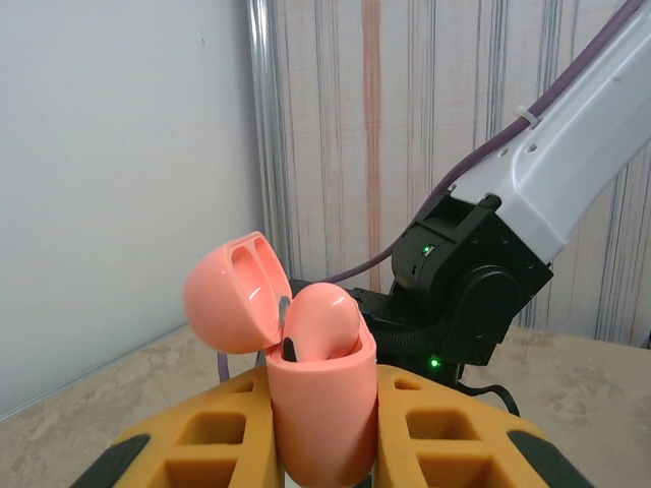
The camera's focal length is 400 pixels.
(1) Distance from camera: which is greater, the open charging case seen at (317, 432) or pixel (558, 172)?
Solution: pixel (558, 172)
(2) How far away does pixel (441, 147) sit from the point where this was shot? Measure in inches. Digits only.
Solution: 28.7
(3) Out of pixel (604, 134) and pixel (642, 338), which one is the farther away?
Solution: pixel (642, 338)
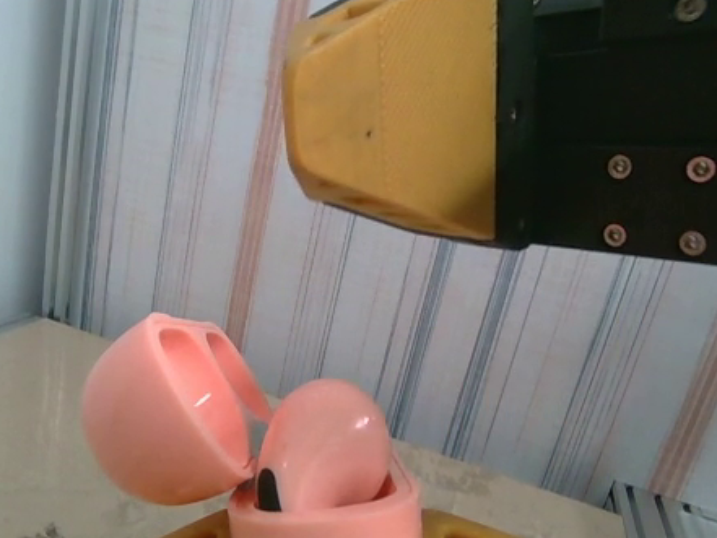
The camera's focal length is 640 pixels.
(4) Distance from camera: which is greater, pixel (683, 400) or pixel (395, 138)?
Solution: pixel (683, 400)
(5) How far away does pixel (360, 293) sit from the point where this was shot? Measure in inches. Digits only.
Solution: 29.2
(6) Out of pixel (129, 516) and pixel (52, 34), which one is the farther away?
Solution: pixel (52, 34)
